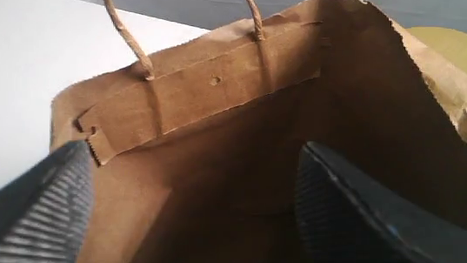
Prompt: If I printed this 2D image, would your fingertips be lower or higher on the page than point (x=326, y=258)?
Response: higher

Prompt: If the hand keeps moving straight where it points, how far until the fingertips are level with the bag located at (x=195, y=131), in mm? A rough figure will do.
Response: 147

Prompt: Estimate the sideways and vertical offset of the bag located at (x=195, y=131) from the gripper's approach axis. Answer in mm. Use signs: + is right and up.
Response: 5, -59

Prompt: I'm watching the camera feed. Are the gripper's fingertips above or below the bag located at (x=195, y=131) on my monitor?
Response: below

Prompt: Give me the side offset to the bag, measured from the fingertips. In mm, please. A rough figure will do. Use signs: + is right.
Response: 5

